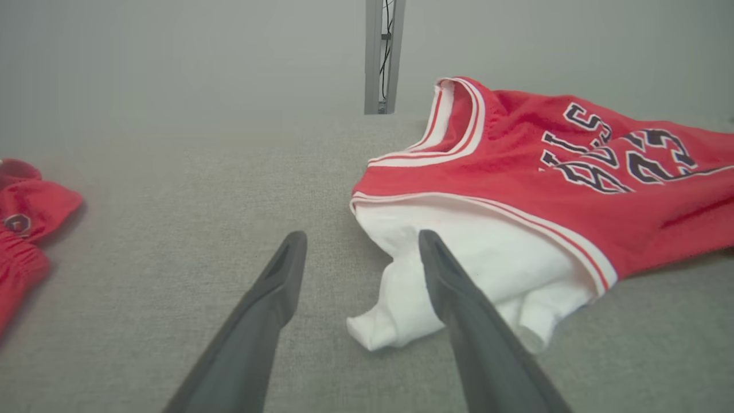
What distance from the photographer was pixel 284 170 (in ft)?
0.807

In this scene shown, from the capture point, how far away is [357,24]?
52.1 centimetres

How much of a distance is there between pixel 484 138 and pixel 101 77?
27.79 inches

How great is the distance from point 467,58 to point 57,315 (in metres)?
0.681

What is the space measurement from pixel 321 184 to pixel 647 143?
0.272 meters

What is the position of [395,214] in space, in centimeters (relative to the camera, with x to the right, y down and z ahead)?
(1.6, 0.8, 16.0)

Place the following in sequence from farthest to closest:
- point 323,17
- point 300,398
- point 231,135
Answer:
point 323,17, point 231,135, point 300,398

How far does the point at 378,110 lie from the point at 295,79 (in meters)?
0.192

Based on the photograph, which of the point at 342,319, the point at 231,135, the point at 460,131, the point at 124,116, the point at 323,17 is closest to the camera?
the point at 342,319

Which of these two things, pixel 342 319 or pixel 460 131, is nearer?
pixel 342 319

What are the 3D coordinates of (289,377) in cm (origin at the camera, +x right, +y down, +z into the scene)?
(-3.4, 7.8, 12.4)

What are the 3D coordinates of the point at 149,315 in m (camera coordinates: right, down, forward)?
(-0.113, 0.060, 0.143)

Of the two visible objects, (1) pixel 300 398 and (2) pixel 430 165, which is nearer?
(1) pixel 300 398

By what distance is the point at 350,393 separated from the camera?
12.0cm

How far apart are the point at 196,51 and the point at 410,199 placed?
57.0 cm

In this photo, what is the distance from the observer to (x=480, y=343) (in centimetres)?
6.1

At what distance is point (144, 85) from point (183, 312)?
0.605m

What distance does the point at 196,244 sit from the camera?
179 millimetres

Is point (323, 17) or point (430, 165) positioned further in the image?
point (323, 17)

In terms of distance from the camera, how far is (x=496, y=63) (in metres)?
0.592

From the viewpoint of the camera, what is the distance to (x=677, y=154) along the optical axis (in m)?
0.219

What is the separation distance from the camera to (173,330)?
0.452 ft

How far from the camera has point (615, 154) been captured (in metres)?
0.209
